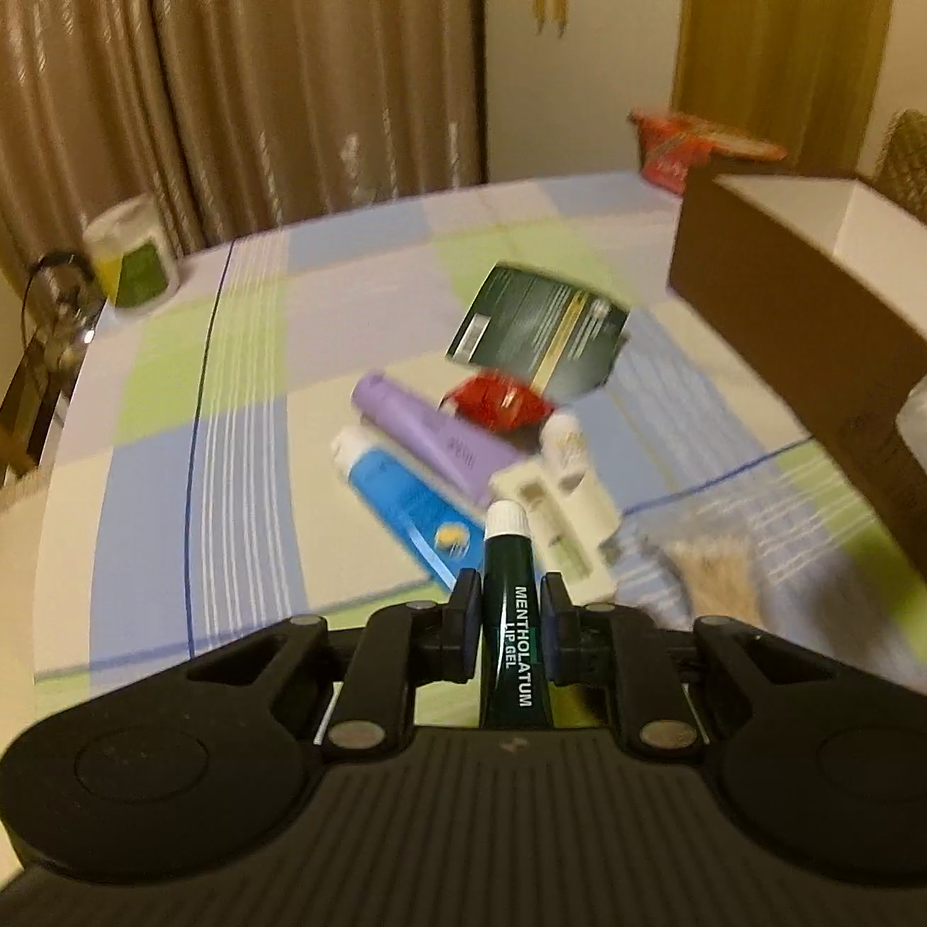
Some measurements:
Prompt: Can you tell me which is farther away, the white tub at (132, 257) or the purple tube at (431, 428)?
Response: The white tub

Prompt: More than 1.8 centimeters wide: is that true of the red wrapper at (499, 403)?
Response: Yes

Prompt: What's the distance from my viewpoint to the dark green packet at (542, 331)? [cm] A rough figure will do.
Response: 37 centimeters

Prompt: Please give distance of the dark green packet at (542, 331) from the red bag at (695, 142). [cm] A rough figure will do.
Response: 35 centimeters

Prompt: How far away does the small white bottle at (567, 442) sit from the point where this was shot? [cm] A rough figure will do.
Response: 30 centimeters

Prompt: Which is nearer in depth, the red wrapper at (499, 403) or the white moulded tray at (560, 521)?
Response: The white moulded tray

